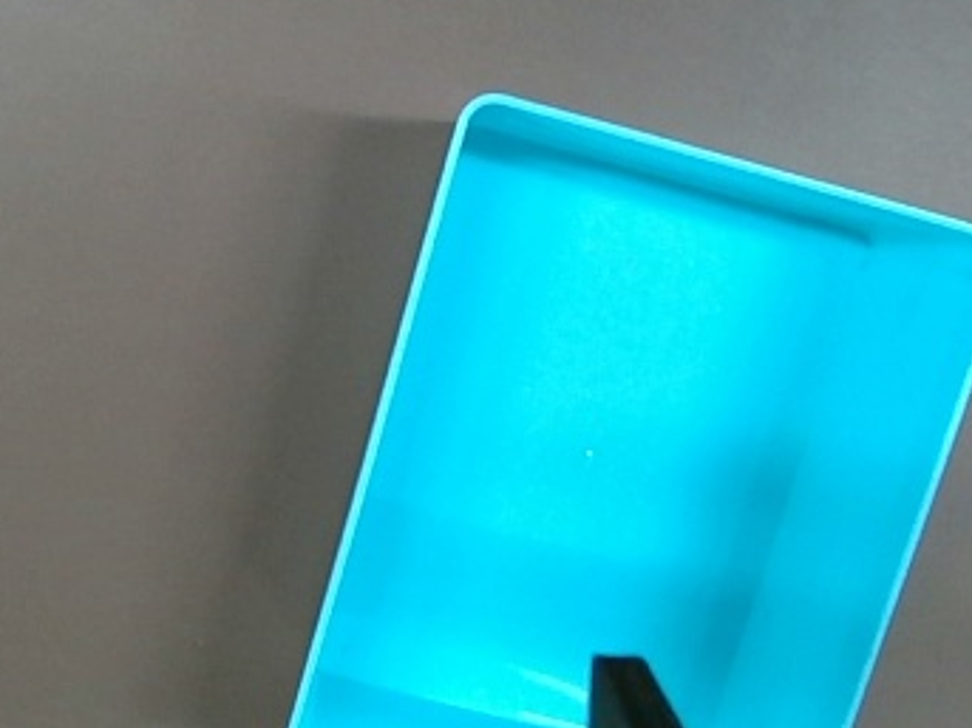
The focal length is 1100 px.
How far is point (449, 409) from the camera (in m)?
0.560
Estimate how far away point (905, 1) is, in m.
0.535
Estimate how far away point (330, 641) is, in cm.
57.4
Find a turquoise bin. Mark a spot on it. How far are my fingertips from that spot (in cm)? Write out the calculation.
Where the fingertips would meet: pixel (277, 678), depth ≈ 16.4 cm
Turquoise bin: pixel (678, 380), depth ≈ 55.8 cm
Forward = object depth - fingertip depth = 55.8 - 16.4 = 39.4 cm
Right of the fingertips ≈ 17.8 cm
Down from the fingertips ≈ -0.8 cm
Distance = sqrt(forward^2 + right^2 + down^2) = sqrt(39.4^2 + 17.8^2 + (-0.8)^2) = 43.2 cm
